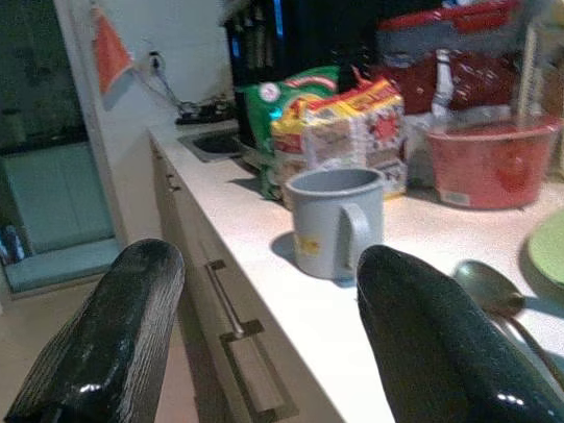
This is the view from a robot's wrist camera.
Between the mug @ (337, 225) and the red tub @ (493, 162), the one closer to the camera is the mug.
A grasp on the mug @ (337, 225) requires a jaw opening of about 75mm.
